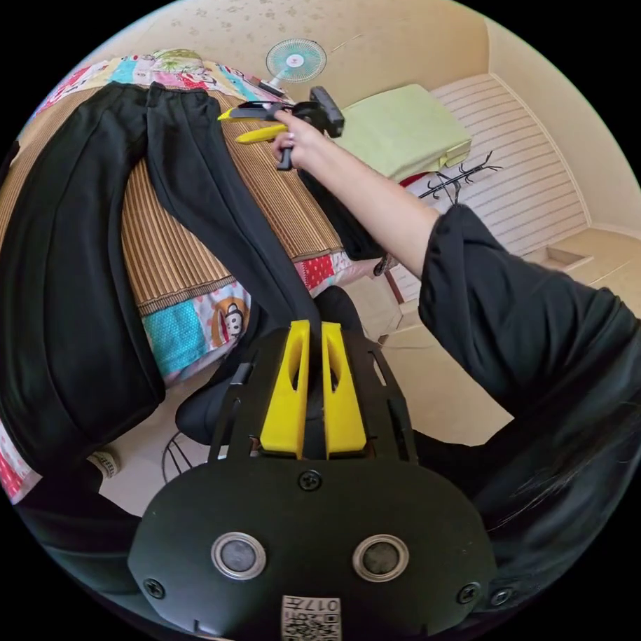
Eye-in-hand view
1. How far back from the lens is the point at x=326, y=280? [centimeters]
55.7
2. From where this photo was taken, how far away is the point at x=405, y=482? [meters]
0.043
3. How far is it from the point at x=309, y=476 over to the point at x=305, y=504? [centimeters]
0.9
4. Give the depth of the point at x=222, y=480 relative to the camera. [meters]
0.042
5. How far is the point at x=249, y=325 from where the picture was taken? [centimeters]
34.5
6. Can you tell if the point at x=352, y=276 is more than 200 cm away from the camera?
no
